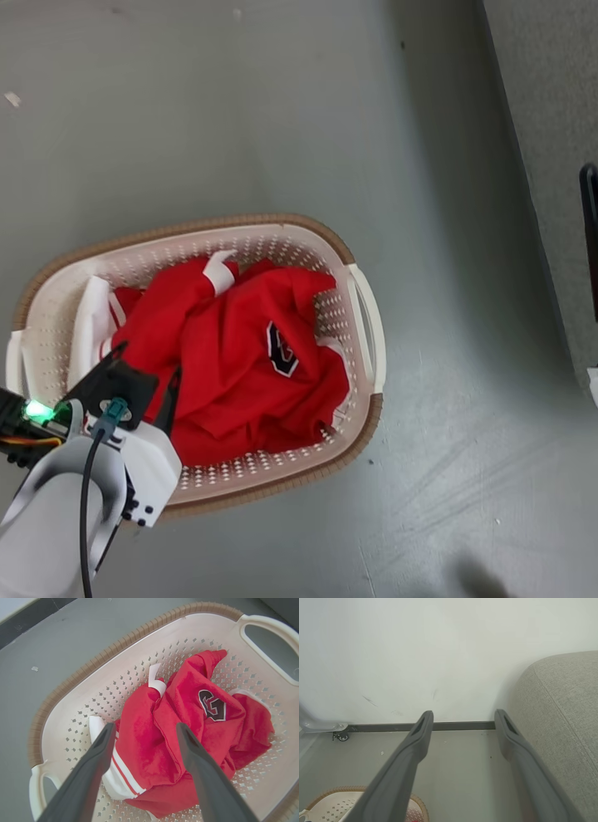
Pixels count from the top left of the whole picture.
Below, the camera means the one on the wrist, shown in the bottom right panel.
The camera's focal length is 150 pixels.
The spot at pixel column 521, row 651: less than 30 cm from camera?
No.
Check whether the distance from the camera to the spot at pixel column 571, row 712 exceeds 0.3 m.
No.
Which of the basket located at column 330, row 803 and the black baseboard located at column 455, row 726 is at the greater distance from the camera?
The black baseboard.
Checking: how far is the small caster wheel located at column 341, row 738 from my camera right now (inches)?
27.1 in.
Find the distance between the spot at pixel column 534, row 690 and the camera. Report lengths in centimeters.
28.1 cm.
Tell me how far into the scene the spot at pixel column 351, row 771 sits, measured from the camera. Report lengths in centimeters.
58.1 cm.
